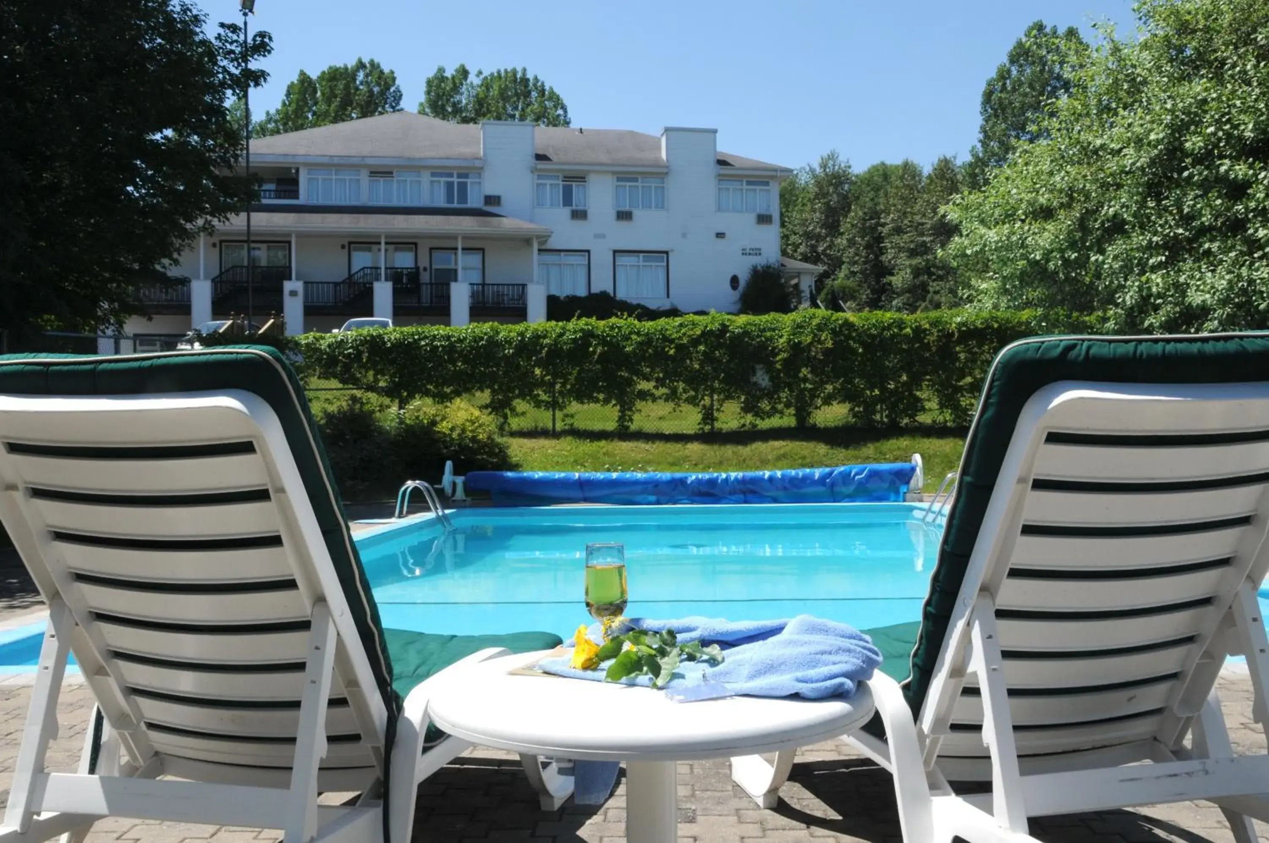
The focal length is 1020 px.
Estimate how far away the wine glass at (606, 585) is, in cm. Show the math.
Edges: (607, 542), (607, 628)
Actual size ≈ 20.5 cm
Size in the image = 628 - 542 = 86 px
Distance = focal length × actual size / size in the image = 1020 × 20.5 / 86 = 243.1 cm
